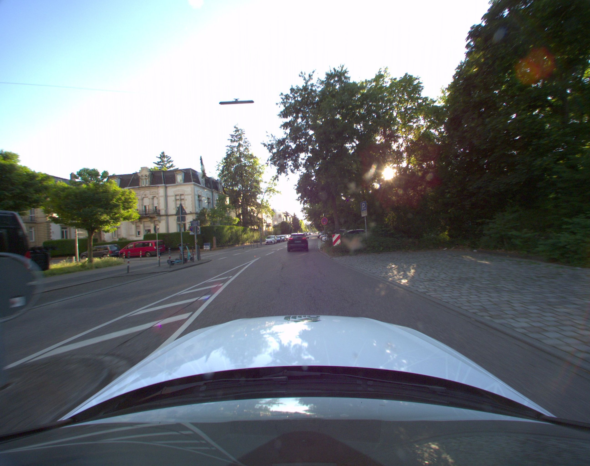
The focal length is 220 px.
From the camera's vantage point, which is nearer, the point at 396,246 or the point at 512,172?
the point at 512,172

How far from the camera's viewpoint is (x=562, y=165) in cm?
842

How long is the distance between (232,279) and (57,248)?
5040 mm

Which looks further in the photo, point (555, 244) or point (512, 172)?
point (512, 172)

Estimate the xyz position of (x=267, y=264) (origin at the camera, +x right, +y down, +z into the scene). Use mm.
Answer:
(-1605, 1652, 11082)

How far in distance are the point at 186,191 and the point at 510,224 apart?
38.0m

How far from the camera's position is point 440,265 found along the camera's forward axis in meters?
8.65

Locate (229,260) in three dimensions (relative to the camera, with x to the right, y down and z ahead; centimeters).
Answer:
(-467, 189, 1471)

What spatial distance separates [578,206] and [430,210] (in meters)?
6.79

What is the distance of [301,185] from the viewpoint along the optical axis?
14631 millimetres

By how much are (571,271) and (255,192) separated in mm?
42764

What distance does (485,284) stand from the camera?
549 cm

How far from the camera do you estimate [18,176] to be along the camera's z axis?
32.4ft

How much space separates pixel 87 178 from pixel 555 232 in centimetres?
5478

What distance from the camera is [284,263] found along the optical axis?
1136cm

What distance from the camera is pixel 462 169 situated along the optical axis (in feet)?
39.0

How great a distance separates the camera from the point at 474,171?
40.3ft

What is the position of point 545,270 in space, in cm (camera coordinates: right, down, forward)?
(727, 114, 653)

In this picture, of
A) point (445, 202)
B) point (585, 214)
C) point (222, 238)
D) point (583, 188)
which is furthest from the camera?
point (222, 238)

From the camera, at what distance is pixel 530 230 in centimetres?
963

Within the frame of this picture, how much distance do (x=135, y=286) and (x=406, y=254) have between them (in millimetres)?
12820

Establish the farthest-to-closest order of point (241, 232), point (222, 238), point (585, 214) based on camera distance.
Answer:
1. point (241, 232)
2. point (222, 238)
3. point (585, 214)

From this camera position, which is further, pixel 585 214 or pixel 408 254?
pixel 408 254
